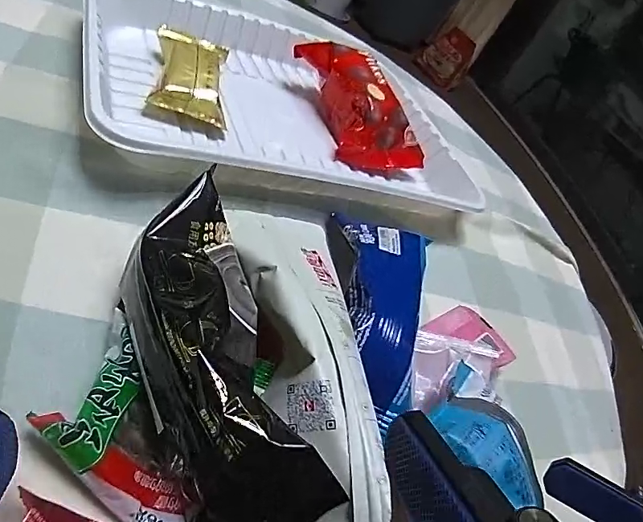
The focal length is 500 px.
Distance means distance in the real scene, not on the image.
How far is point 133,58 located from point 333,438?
10.72 inches

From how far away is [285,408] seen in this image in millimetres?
152

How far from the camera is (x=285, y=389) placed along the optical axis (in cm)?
15.5

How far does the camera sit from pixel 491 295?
34.3 cm

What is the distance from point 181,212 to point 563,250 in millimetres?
422

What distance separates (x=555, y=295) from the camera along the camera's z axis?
1.339ft

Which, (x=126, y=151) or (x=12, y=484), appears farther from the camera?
(x=126, y=151)

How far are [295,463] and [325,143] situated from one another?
25.0 centimetres

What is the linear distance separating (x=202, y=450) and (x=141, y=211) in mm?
126

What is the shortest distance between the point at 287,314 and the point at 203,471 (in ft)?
0.196

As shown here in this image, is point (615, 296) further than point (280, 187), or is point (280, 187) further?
point (615, 296)

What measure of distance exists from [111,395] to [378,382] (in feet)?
0.336

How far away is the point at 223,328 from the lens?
14.6cm

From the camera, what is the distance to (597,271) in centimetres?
198.5

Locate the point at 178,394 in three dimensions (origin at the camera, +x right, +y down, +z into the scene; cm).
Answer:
(-4.1, 4.0, 13.8)

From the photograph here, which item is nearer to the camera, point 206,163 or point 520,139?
point 206,163

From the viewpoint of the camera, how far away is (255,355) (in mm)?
150

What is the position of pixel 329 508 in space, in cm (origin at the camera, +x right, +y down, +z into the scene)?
(0.6, 7.3, 13.6)

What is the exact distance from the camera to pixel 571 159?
2.383 m

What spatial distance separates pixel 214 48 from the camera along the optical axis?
310 mm

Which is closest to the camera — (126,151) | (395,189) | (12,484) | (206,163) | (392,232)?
(12,484)

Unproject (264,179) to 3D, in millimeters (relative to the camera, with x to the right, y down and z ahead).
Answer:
(-28, -41, 246)

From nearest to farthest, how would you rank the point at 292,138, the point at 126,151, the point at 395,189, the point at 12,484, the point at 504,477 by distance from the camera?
the point at 12,484 → the point at 504,477 → the point at 126,151 → the point at 395,189 → the point at 292,138
